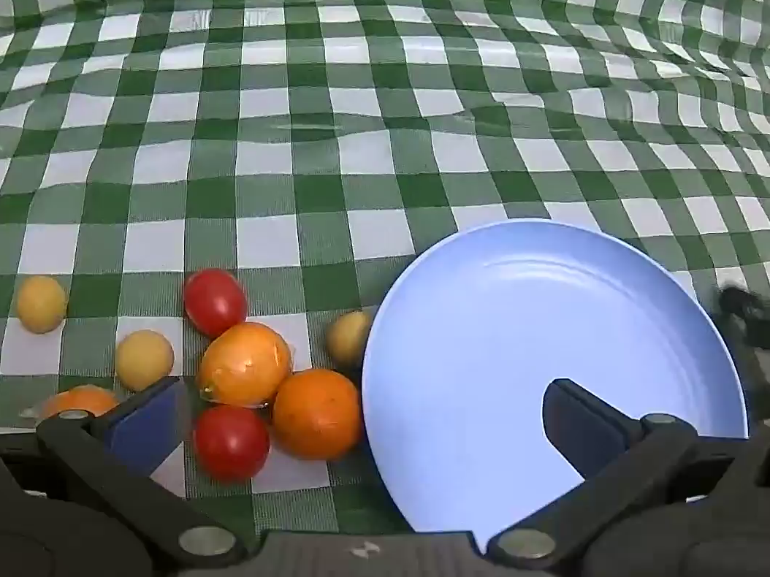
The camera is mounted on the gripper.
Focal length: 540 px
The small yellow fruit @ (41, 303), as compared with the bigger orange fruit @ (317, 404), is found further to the left in the image.
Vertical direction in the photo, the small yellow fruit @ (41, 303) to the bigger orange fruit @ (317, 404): down.
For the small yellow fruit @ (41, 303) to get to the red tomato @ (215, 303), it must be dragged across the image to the right.
